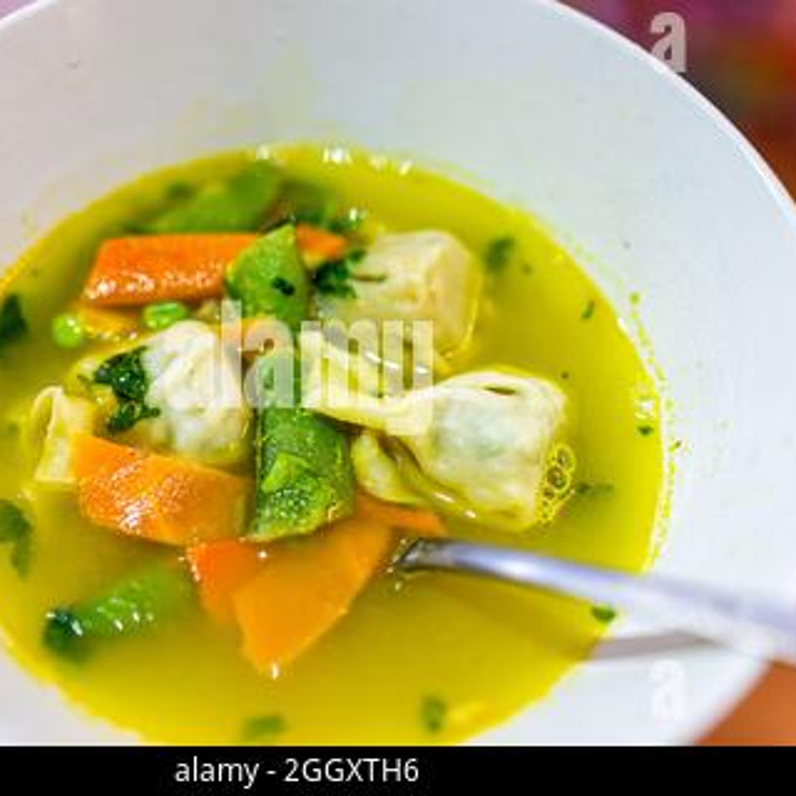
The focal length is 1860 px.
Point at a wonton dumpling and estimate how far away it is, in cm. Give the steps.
Pixel: (414, 287)
Edges: (319, 297), (481, 287)
Span in the image = √((481 - 319)² + (297 - 287)²) = 162 px
Actual span ≈ 2.9 cm
Distance from the camera = focal length × actual span / span in the image = 1860 × 2.9 / 162 = 33.3 cm
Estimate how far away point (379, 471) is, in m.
0.315
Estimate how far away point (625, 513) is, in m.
0.314
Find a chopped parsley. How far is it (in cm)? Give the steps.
Pixel: (128, 389)
Edges: (123, 354), (130, 429)
Span in the image = √((130 - 123)² + (429 - 354)²) = 75 px
Actual span ≈ 1.3 cm
Distance from the camera = focal length × actual span / span in the image = 1860 × 1.3 / 75 = 32.2 cm
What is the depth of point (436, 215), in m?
0.353
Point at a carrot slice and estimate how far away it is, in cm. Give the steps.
Pixel: (177, 264)
Edges: (85, 284), (344, 240)
Span in the image = √((344 - 85)² + (284 - 240)²) = 263 px
Actual span ≈ 4.8 cm
Distance from the camera = focal length × actual span / span in the image = 1860 × 4.8 / 263 = 33.9 cm
